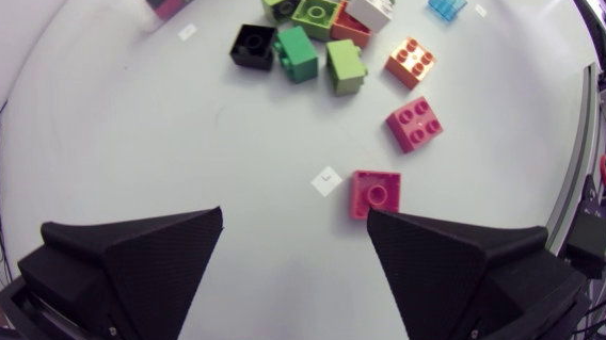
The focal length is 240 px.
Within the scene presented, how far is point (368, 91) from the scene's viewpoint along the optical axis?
0.18 m

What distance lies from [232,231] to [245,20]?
19.0 centimetres

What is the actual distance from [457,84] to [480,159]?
71 mm

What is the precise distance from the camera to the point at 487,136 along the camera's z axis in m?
0.17

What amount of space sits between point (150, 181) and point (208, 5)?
0.19 metres

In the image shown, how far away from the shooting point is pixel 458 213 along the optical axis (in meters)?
0.17

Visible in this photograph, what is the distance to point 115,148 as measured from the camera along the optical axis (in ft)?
0.62

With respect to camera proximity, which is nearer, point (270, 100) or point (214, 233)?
point (214, 233)

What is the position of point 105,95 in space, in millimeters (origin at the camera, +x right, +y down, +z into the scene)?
(-224, -80, 196)

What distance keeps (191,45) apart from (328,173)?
176 millimetres

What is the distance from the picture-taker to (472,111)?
0.18 m

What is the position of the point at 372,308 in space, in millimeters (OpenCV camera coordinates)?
(57, 113, 168)

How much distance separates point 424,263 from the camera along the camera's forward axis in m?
0.07

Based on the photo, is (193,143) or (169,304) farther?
(193,143)

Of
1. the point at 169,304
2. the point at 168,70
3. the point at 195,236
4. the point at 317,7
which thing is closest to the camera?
the point at 169,304

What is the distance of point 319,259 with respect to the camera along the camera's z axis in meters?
0.17

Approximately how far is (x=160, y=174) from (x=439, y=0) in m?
0.32

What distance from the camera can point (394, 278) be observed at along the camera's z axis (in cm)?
8.9

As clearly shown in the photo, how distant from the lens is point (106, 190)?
18.6 cm

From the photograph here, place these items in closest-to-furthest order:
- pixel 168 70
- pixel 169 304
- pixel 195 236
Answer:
pixel 169 304 < pixel 195 236 < pixel 168 70

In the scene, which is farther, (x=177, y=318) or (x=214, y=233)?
(x=214, y=233)

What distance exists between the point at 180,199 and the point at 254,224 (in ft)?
0.22

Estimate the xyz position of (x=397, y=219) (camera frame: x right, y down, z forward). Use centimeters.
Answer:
(3.8, 2.0, 9.0)
